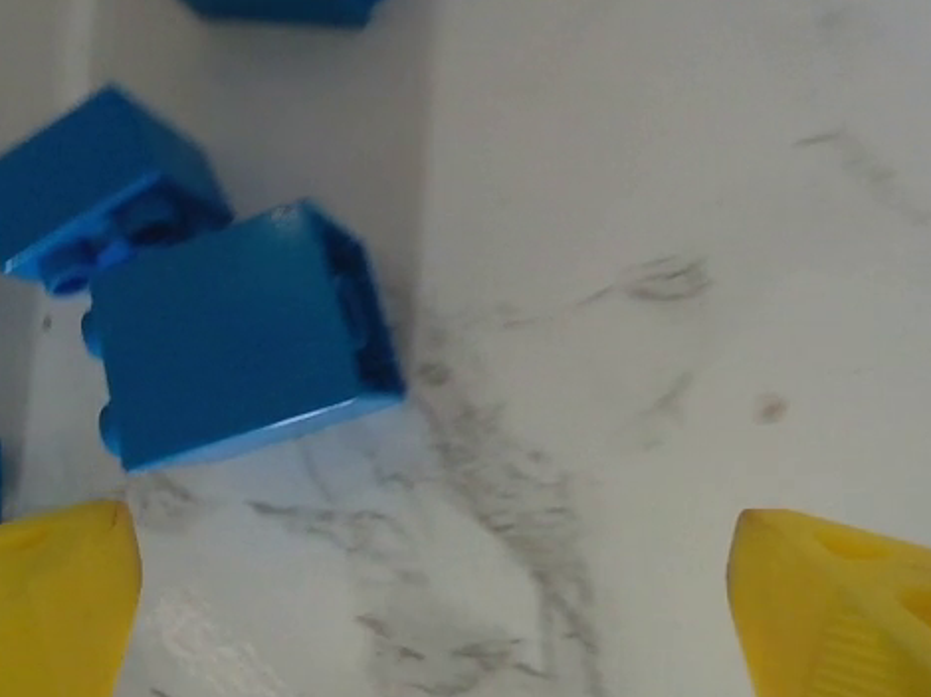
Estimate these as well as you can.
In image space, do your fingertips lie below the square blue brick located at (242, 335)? yes
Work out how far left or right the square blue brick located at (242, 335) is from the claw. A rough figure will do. left by 3 cm
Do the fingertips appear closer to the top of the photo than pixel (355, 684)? yes
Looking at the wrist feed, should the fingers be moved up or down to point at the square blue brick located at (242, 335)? up
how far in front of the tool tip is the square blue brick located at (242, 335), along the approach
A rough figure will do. around 3 cm
